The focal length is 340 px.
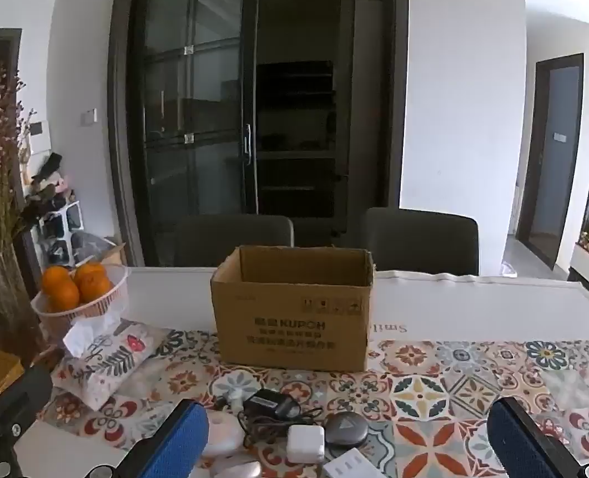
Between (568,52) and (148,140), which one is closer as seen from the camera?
(148,140)

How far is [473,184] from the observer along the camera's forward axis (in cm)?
151.2

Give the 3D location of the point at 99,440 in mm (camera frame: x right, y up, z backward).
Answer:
(-299, -267, -374)

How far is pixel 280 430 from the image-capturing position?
392 millimetres

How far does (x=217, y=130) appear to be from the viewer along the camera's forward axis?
1.748 metres

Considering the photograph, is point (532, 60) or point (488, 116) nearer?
point (488, 116)

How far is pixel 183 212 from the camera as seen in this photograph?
194.2 cm

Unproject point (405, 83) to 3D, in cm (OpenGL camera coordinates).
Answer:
(47.5, 74.3, -141.6)

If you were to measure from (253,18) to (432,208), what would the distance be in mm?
1359

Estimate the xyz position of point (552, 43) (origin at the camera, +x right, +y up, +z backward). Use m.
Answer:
(2.396, 2.176, -2.309)

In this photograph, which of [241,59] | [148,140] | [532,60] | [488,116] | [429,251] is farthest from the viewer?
[532,60]

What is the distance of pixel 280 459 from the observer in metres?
0.352

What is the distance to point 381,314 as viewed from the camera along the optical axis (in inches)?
25.86

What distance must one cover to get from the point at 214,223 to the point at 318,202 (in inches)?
58.42

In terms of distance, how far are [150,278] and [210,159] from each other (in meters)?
1.073

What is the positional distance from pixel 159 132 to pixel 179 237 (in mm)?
1092

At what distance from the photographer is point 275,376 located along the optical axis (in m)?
0.501

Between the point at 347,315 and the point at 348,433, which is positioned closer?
the point at 348,433

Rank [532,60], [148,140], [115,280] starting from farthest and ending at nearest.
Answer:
[532,60]
[148,140]
[115,280]

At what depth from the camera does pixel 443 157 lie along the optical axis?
1.497 meters

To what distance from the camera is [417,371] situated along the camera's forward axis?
0.488m

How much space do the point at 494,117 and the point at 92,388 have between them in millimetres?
1782

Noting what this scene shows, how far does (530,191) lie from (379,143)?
2566 millimetres
